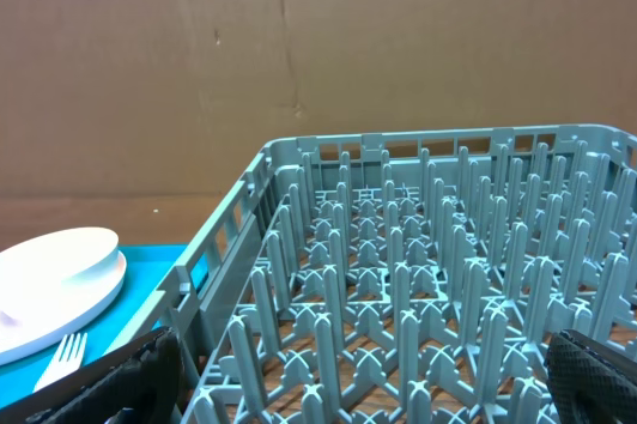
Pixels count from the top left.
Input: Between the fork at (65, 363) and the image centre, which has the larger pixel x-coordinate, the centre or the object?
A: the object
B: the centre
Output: B
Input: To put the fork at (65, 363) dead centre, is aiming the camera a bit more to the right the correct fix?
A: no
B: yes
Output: A
